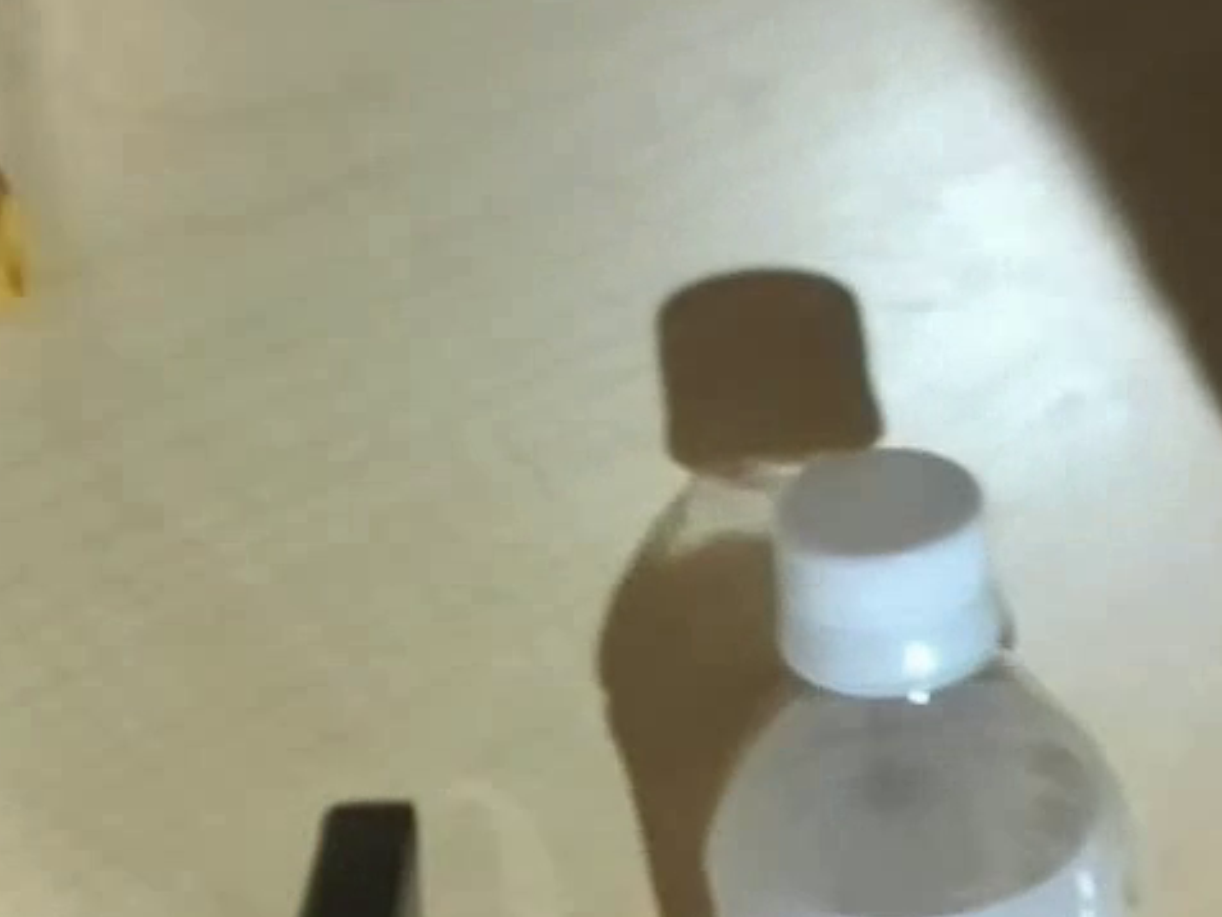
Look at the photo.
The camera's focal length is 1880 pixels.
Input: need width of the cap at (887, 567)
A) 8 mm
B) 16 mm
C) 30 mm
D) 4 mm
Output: C) 30 mm
